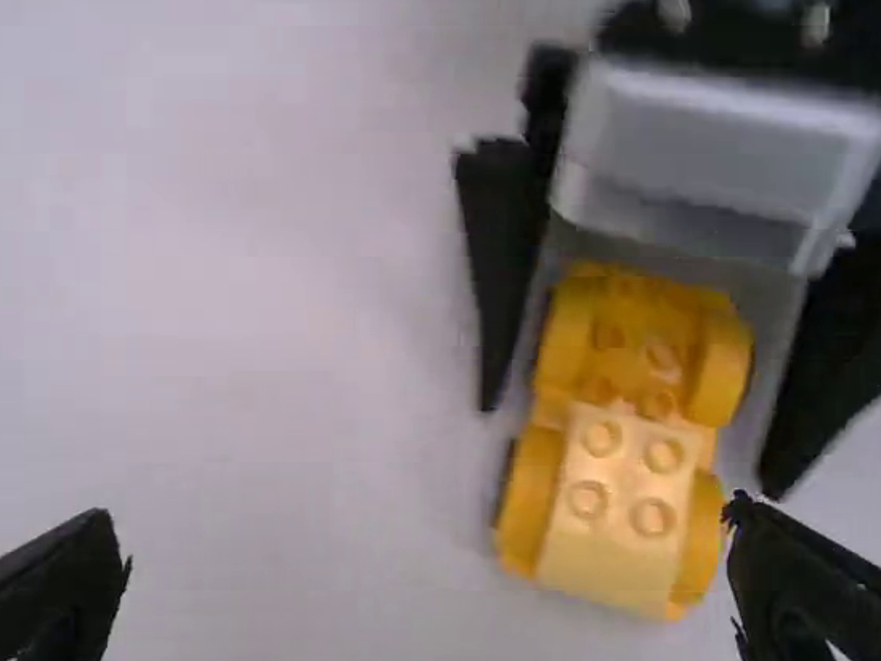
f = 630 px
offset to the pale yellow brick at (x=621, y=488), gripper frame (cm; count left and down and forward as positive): [-5.0, 3.6, 5.2]
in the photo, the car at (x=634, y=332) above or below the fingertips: above
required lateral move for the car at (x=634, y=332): right
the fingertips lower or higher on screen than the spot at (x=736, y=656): higher
